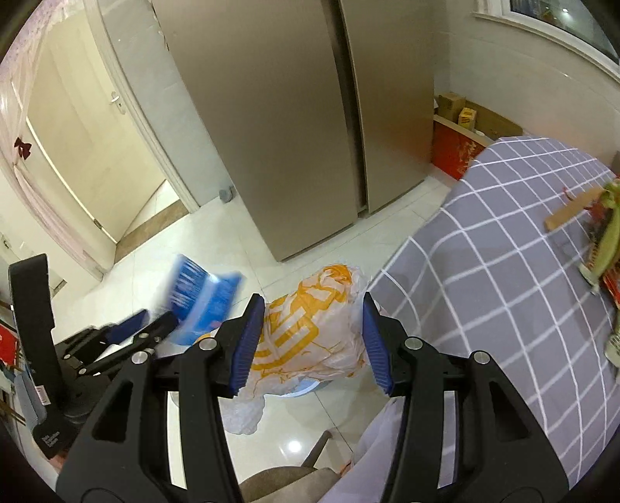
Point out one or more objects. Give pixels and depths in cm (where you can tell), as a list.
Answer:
- tall beige double-door refrigerator (291, 115): 62.1 cm
- white grid (504, 271): 12.7 cm
- red carton (453, 154): 104.8 cm
- wooden strip (573, 213)
- blue package (202, 302): 20.5 cm

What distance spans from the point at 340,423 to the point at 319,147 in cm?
90.5

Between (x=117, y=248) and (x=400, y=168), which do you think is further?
(x=117, y=248)

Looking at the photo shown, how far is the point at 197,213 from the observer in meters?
1.406

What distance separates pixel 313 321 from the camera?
10.9cm

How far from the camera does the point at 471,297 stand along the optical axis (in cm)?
12.4

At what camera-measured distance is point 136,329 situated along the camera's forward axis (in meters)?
0.170

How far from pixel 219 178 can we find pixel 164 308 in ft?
4.511

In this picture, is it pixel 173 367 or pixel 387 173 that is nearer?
pixel 173 367

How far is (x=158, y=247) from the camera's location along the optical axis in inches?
50.56

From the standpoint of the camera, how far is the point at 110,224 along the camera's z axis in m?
1.358

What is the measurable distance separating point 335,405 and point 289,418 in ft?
0.534

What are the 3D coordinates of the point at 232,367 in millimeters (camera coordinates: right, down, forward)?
(-27, 44, 69)

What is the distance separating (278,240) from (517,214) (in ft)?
2.742

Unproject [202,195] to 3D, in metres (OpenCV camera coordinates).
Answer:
(-0.724, -0.283, 1.415)

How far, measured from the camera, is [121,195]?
141.1 cm

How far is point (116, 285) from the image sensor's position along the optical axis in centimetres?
115.5
